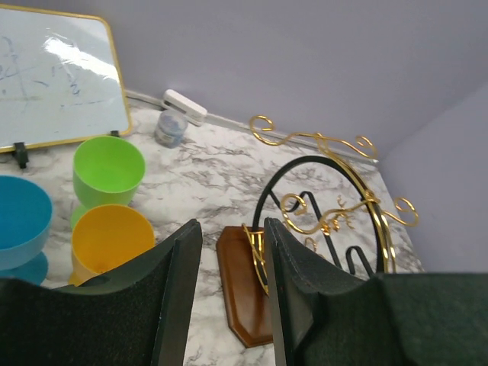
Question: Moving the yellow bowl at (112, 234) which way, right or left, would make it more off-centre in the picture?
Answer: left

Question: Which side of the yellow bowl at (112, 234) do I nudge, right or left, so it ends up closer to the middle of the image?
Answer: left

